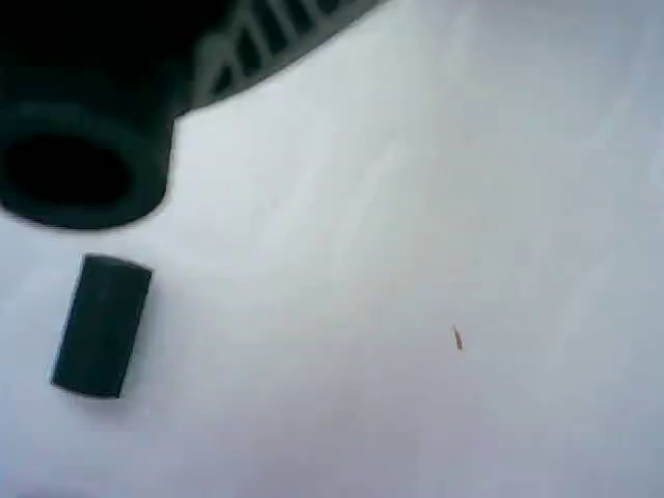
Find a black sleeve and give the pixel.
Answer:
(78,167)

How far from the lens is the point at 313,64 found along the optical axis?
0.30 metres

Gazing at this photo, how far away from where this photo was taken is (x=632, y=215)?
1.018ft

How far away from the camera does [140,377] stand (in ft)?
0.90

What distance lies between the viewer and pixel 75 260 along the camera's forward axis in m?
0.28

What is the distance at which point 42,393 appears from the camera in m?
0.27

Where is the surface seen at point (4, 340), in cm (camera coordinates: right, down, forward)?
(-19.5, 5.3, 26.9)

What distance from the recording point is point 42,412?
26.9cm

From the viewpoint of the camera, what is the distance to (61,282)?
27.4 cm

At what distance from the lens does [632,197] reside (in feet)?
1.02
